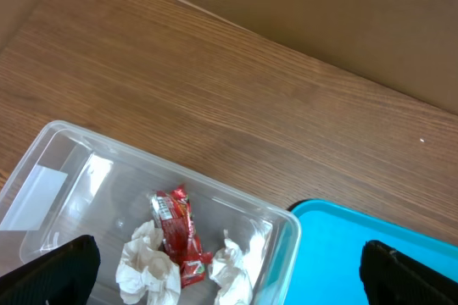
### tool tip to the red wrapper near (170, 204), distance please
Roughly is fine. Tell me briefly.
Approximately 28 cm.

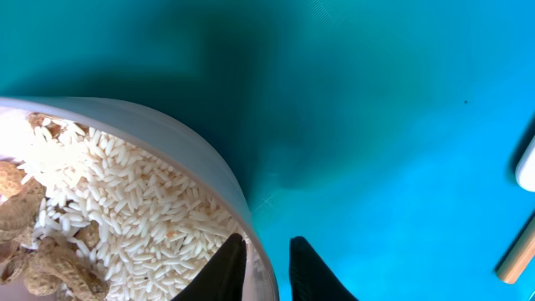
### tool tip to the wooden stick near (519, 257), distance please
Roughly is fine. Tell me briefly.
Approximately 14 cm.

